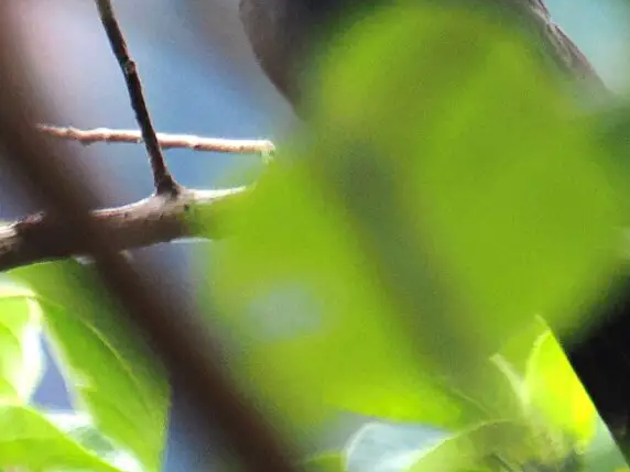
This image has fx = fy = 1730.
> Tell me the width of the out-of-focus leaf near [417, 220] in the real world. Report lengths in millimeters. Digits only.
61
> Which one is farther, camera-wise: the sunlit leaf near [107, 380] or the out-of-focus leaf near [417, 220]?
sunlit leaf
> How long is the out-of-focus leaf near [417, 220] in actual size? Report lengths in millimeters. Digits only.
86
